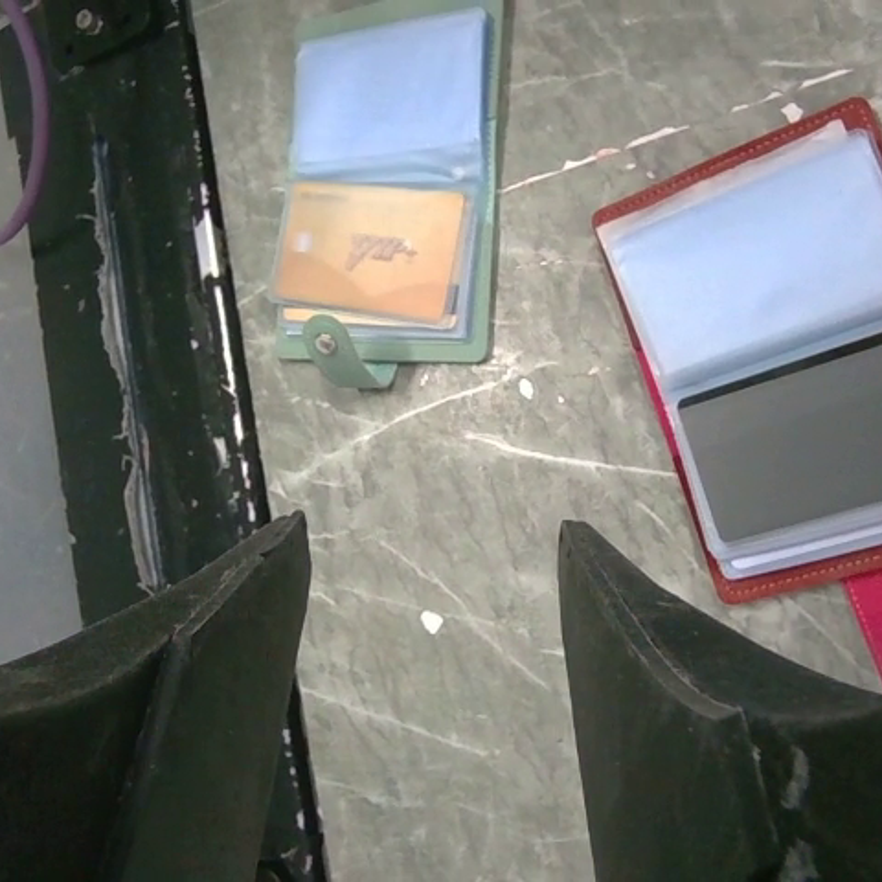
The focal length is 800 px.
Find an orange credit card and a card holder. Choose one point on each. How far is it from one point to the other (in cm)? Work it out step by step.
Orange credit card: pixel (372, 237), depth ≈ 34.7 cm
Card holder: pixel (848, 469), depth ≈ 26.7 cm
Offset in the image plane ≈ 19.5 cm
Depth offset = 34.7 − 26.7 = 8.0 cm
Total distance = √(offset in the image plane² + depth offset²) = √(19.5² + 8.0²) = 21.1 cm
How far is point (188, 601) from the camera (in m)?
0.100
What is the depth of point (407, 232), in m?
0.341
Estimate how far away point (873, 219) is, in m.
0.268
